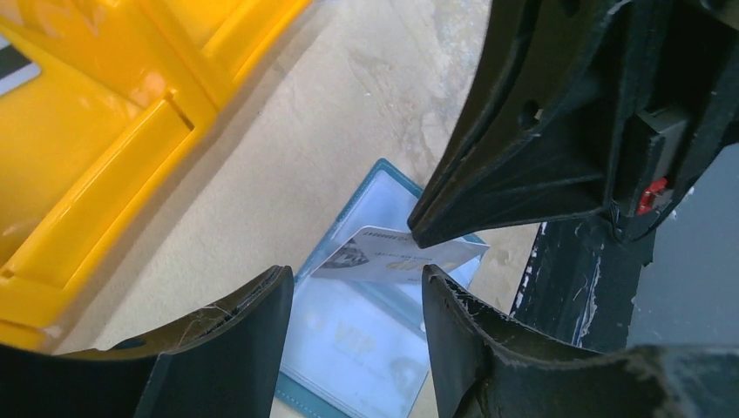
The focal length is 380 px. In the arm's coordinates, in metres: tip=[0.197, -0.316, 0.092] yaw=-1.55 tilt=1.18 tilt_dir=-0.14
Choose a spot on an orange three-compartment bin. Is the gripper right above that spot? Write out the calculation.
Orange three-compartment bin: pixel (124, 70)
Where the gripper would land: (312, 293)
Offset right in the picture ≈ -0.103 m
Offset up in the picture ≈ 0.094 m
Picture right, in the arm's axes = (cos(yaw), sin(yaw)) = (cos(-1.55), sin(-1.55)) = (0.021, -1.000)
Picture up, in the arm's axes = (-sin(yaw), cos(yaw)) = (1.000, 0.021)
Move = offset right × picture right + offset up × picture up = -0.103 × (0.021, -1.000) + 0.094 × (1.000, 0.021) = (0.092, 0.105) m
Goal = tip + move = (0.197, -0.316) + (0.092, 0.105) = (0.289, -0.211) m
Distance to move = √(0.092² + 0.105²) = 0.140 m
Lined up (within 0.02 m)? 0.140 ≥ 0.02, so no
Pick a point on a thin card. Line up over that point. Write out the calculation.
Thin card: pixel (381, 256)
Where the gripper would land: (312, 293)
Offset right in the picture ≈ 0.023 m
Offset up in the picture ≈ 0.016 m
Picture right, in the arm's axes = (cos(yaw), sin(yaw)) = (cos(-1.55), sin(-1.55)) = (0.021, -1.000)
Picture up, in the arm's axes = (-sin(yaw), cos(yaw)) = (1.000, 0.021)
Move = offset right × picture right + offset up × picture up = 0.023 × (0.021, -1.000) + 0.016 × (1.000, 0.021) = (0.016, -0.023) m
Goal = tip + move = (0.197, -0.316) + (0.016, -0.023) = (0.213, -0.339) m
Distance to move = √(0.016² + (-0.023)²) = 0.028 m
Already lined up (within 0.02 m)? 0.028 ≥ 0.02, so no
